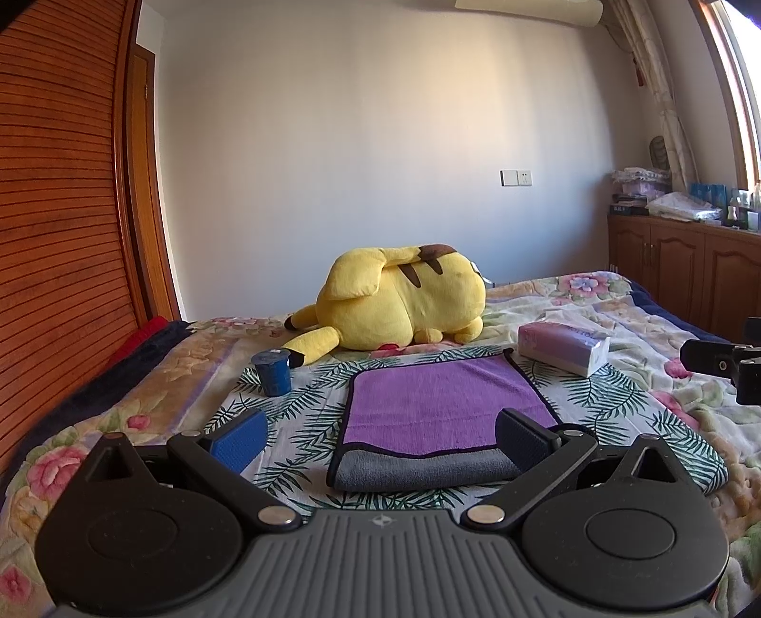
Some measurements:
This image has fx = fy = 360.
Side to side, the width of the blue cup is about 0.06 m.
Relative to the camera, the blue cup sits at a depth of 0.56 m.
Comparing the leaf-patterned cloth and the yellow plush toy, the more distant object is the yellow plush toy.
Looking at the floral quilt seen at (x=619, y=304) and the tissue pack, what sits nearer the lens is the tissue pack.
